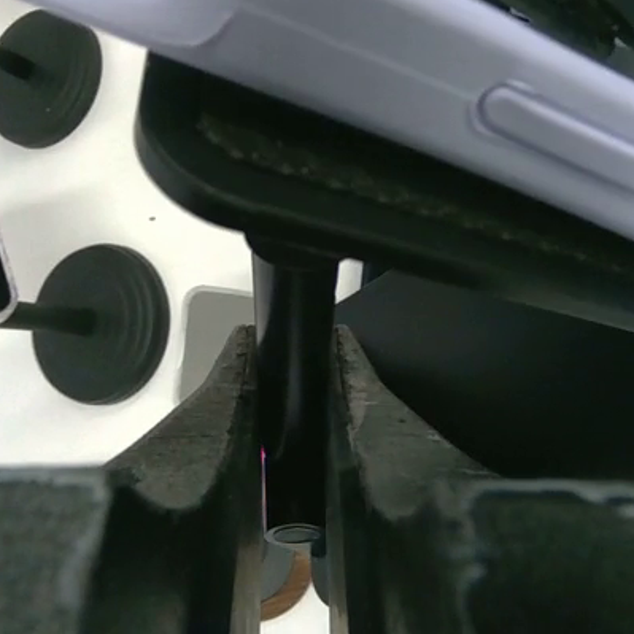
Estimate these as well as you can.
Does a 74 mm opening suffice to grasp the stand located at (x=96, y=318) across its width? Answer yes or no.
No.

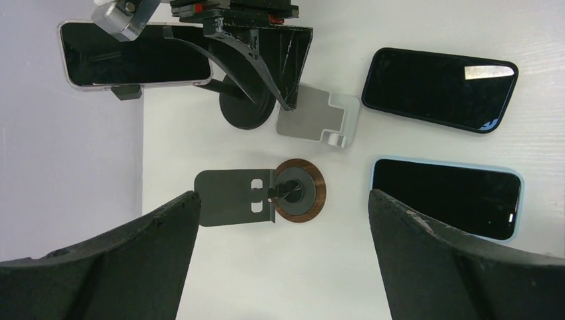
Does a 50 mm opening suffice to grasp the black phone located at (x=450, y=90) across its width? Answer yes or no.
No.

